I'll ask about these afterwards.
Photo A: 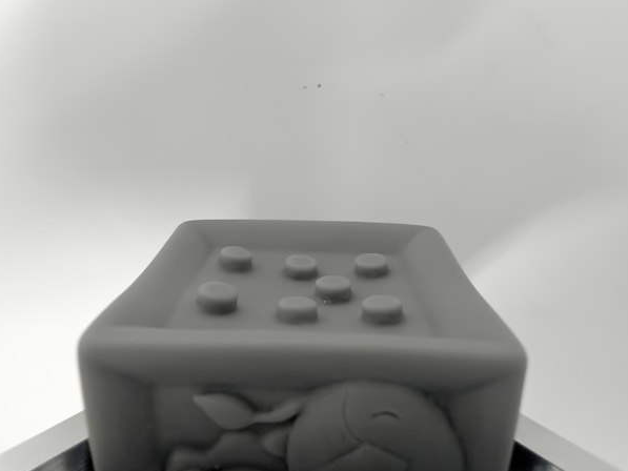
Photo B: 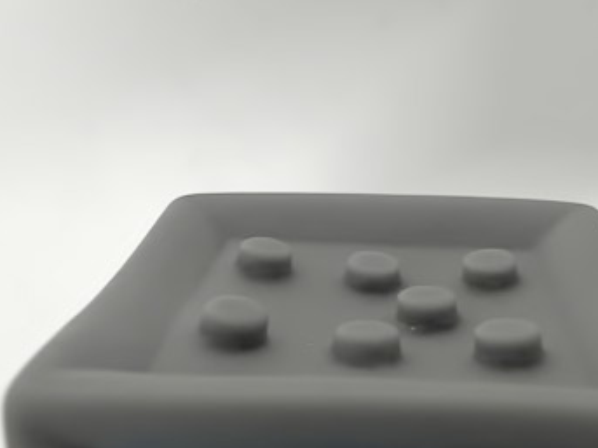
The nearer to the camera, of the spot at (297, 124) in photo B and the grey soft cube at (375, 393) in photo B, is the grey soft cube at (375, 393) in photo B.
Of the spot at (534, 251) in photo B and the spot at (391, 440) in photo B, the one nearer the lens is the spot at (391, 440) in photo B.
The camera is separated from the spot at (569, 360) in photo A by 15 centimeters.
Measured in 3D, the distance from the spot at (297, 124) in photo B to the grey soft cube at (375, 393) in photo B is 14 centimeters.
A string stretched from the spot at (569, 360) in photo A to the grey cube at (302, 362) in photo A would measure 11 centimeters.
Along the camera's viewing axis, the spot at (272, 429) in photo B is 7 centimeters out.
